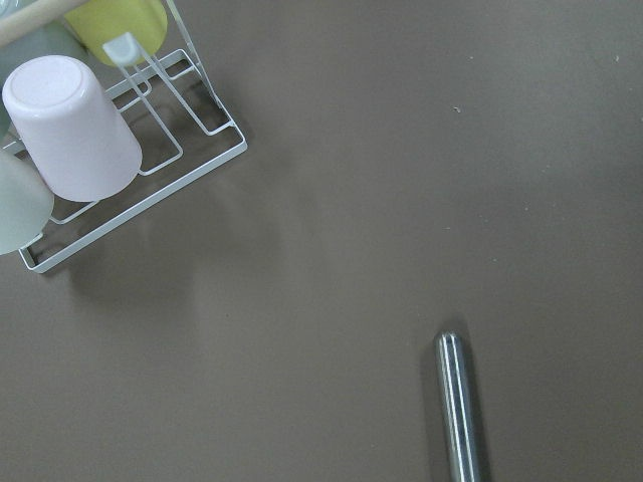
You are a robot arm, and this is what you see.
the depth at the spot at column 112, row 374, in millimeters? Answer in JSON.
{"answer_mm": 396}

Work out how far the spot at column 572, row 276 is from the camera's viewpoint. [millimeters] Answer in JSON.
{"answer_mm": 407}

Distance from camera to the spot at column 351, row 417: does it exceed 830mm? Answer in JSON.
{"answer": false}

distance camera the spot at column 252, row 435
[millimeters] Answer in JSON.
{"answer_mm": 378}

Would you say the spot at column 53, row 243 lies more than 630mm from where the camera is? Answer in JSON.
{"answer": false}

